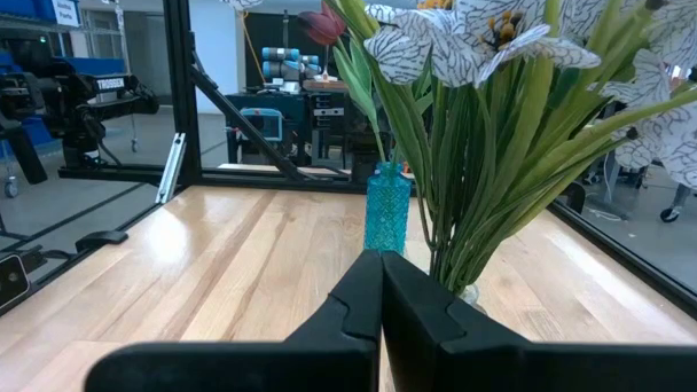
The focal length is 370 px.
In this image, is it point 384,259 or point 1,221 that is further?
point 1,221

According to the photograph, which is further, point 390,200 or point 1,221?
point 1,221

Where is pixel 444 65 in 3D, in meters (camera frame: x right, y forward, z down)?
(0.022, 0.086, -0.030)

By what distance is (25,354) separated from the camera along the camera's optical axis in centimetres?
30.8

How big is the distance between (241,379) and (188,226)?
58.9cm

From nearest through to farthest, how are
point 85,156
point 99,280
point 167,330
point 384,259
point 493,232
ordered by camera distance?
point 384,259 → point 493,232 → point 167,330 → point 99,280 → point 85,156

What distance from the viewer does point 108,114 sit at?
2.485 ft

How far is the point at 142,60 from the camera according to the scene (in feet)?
14.991

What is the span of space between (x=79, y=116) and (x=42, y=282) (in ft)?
1.512

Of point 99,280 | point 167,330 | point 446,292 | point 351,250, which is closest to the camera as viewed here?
point 446,292

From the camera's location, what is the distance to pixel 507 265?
50.1 cm

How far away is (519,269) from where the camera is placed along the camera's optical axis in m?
0.489

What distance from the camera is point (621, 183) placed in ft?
12.942

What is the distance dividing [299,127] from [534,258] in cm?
241.8

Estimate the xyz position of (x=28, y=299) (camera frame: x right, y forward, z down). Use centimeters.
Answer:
(-33.4, 37.7, 10.8)

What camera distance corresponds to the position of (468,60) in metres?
0.085

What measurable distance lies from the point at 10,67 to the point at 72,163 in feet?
0.644

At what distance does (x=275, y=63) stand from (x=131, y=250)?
8.073 feet

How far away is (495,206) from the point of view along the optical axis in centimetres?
13.5

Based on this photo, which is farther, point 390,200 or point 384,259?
point 390,200

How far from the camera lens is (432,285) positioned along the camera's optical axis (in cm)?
8.1

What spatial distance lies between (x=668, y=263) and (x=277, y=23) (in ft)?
12.929

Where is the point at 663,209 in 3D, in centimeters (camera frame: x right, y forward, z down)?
(283.0, 331.1, 11.9)
